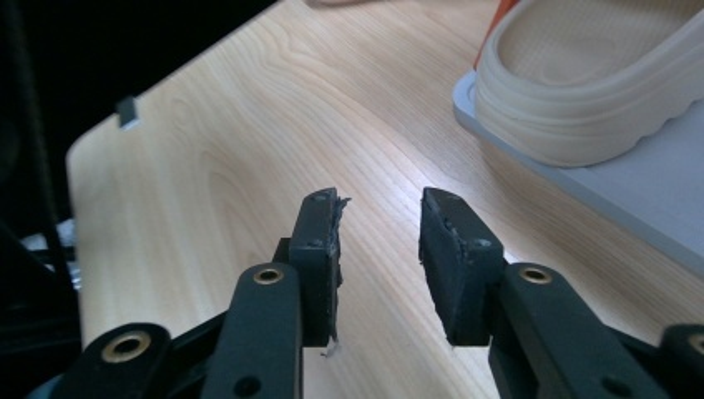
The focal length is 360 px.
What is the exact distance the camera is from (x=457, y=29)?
11.16 inches

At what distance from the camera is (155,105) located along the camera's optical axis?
365mm

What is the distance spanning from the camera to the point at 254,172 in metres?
0.270

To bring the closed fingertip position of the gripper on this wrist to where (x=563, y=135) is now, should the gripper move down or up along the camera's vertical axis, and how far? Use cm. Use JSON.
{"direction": "up", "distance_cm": 3.5}

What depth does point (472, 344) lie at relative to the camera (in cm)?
7.9

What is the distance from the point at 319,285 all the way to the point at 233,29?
41.5 cm

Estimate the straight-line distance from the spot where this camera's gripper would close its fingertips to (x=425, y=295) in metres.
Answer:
0.089

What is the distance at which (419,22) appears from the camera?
0.302 m

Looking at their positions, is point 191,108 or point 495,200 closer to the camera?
point 495,200

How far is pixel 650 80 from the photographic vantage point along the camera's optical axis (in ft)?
0.475

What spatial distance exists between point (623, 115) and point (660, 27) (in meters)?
0.056

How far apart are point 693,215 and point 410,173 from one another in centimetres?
13.4

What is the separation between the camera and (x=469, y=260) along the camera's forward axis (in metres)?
0.073

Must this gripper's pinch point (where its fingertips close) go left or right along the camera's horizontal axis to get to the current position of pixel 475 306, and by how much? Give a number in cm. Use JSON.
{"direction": "right", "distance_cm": 1.7}

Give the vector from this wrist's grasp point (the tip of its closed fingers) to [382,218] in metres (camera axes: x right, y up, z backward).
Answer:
(0.010, -0.005, -0.103)

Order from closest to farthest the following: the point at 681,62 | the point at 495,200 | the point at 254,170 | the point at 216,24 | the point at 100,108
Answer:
the point at 681,62 < the point at 495,200 < the point at 254,170 < the point at 216,24 < the point at 100,108

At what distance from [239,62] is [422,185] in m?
0.242

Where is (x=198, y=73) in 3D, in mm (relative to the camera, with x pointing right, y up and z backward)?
(-157, 128, -369)

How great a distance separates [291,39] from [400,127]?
0.172m

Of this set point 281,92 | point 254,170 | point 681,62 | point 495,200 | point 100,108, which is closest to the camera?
point 681,62

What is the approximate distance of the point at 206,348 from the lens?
6.7 cm

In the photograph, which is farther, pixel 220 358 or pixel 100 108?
pixel 100 108

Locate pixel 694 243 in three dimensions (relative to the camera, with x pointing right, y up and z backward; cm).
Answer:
(14.5, -1.9, -15.2)

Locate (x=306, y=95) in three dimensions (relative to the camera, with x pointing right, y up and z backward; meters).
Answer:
(-0.037, 0.085, -0.297)

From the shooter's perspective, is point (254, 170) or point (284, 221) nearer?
point (284, 221)

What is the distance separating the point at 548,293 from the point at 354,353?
0.444 feet

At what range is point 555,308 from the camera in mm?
61
